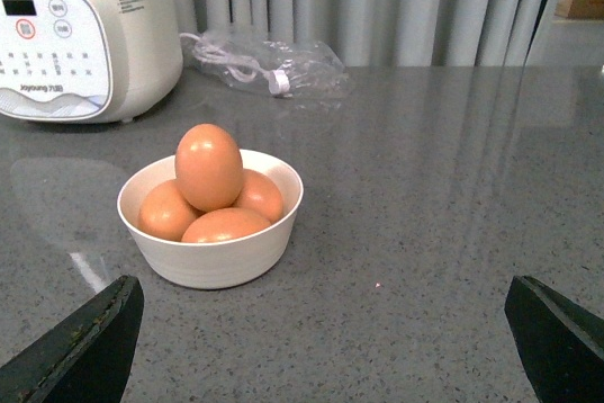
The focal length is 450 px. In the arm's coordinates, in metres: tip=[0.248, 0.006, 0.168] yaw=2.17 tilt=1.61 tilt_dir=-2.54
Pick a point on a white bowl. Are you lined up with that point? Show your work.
White bowl: at (206, 265)
Spot straight below the gripper: below the image
Offset right in the image ≈ -0.051 m
Offset up in the image ≈ 0.121 m
Image right, in the arm's axes = (cos(yaw), sin(yaw)) = (cos(2.17), sin(2.17)) = (-0.564, 0.826)
Image up, in the arm's axes = (-sin(yaw), cos(yaw)) = (-0.826, -0.564)
Move = offset right · image right + offset up · image up = -0.051 · (-0.564, 0.826) + 0.121 · (-0.826, -0.564) = (-0.071, -0.110) m
Goal = tip + move = (0.248, 0.006) + (-0.071, -0.110) = (0.177, -0.104) m
Distance to move = √((-0.071)² + (-0.110)²) = 0.131 m
Lined up (within 0.02 m)? 0.131 ≥ 0.02, so no
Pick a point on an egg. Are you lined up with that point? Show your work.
Egg: at (209, 167)
Spot straight below the gripper: below the image
Offset right in the image ≈ -0.051 m
Offset up in the image ≈ 0.159 m
Image right, in the arm's axes = (cos(yaw), sin(yaw)) = (cos(2.17), sin(2.17)) = (-0.564, 0.826)
Image up, in the arm's axes = (-sin(yaw), cos(yaw)) = (-0.826, -0.564)
Move = offset right · image right + offset up · image up = -0.051 · (-0.564, 0.826) + 0.159 · (-0.826, -0.564) = (-0.103, -0.132) m
Goal = tip + move = (0.248, 0.006) + (-0.103, -0.132) = (0.145, -0.126) m
Distance to move = √((-0.103)² + (-0.132)²) = 0.167 m
Lined up (within 0.02 m)? 0.167 ≥ 0.02, so no
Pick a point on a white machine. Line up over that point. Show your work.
White machine: at (60, 19)
Spot straight below the gripper: below the image
Offset right in the image ≈ -0.209 m
Offset up in the image ≈ 0.348 m
Image right, in the arm's axes = (cos(yaw), sin(yaw)) = (cos(2.17), sin(2.17)) = (-0.564, 0.826)
Image up, in the arm's axes = (-sin(yaw), cos(yaw)) = (-0.826, -0.564)
Move = offset right · image right + offset up · image up = -0.209 · (-0.564, 0.826) + 0.348 · (-0.826, -0.564) = (-0.170, -0.369) m
Goal = tip + move = (0.248, 0.006) + (-0.170, -0.369) = (0.078, -0.363) m
Distance to move = √((-0.170)² + (-0.369)²) = 0.406 m
Lined up already (within 0.02 m)? 0.406 ≥ 0.02, so no
